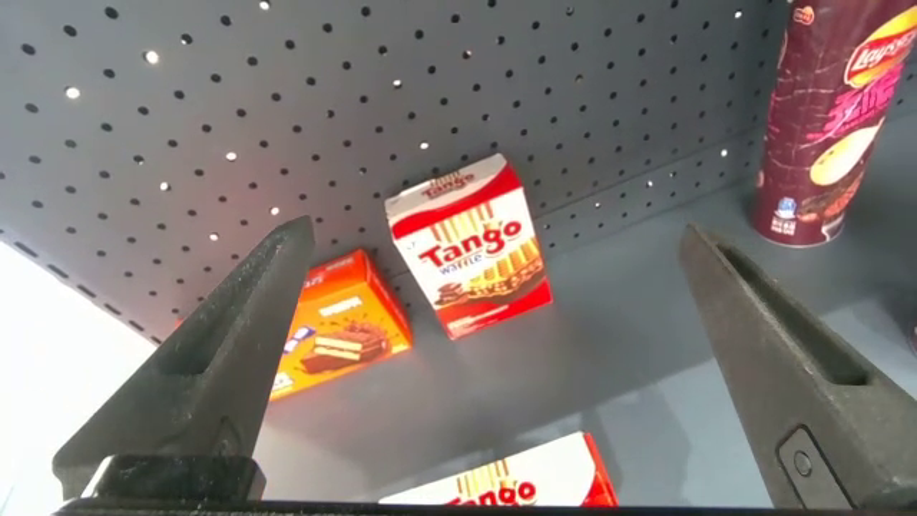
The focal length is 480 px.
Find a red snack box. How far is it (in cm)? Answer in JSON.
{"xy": [848, 40], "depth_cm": 26.2}
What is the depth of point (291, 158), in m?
0.297
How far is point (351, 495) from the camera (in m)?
0.338
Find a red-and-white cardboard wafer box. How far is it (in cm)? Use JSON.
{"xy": [460, 217], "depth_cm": 30.1}
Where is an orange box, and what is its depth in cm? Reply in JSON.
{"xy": [348, 328], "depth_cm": 35.3}
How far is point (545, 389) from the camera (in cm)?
35.1
